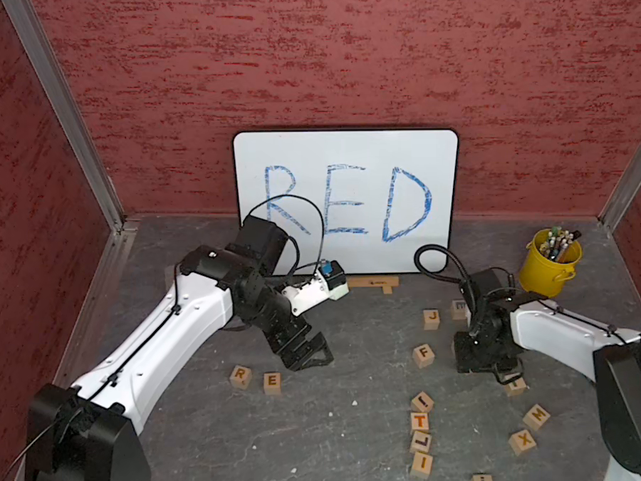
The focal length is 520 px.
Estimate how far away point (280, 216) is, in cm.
100.2
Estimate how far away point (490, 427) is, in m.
0.915
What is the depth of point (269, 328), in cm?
71.4
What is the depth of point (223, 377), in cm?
96.4
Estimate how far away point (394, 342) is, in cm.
101.9
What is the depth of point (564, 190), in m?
1.198
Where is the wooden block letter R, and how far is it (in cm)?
(240, 377), 94.1 cm
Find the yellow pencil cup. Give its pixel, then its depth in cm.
(552, 256), 99.6 cm
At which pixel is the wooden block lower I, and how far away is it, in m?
(423, 462), 0.844 m
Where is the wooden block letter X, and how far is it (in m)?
(520, 442), 0.870 m
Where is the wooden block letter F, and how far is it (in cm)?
(424, 356), 96.7 cm
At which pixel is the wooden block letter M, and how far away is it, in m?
(537, 415), 0.898 m
